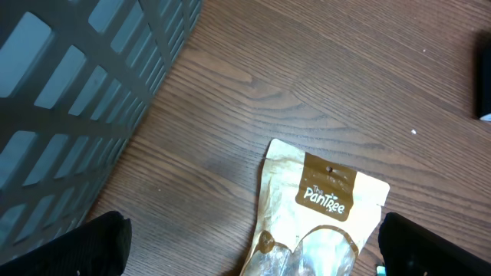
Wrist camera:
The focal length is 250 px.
* **offset to the grey basket at (89, 50), gripper frame:** Left: 7 cm, up: 6 cm, forward: 5 cm
* **the packet at (323, 199) offset from gripper (L/R):** Right: 9 cm
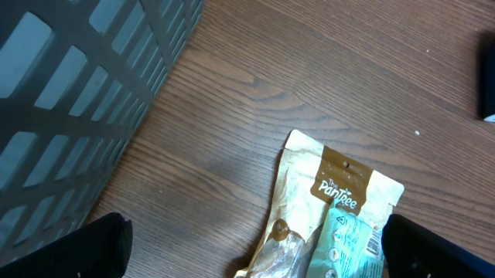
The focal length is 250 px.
* **offset to the grey basket at (90, 50), gripper frame:** Left: 7 cm, up: 6 cm, forward: 5 cm
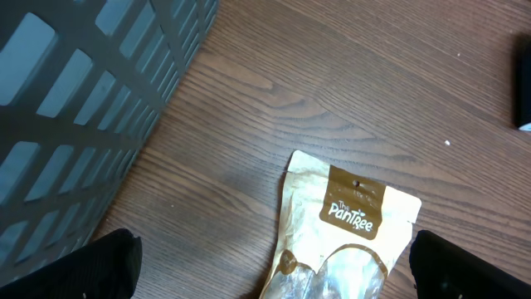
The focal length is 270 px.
* **offset to the grey basket at (96, 54), gripper frame:** Left: 7 cm, up: 6 cm, forward: 5 cm
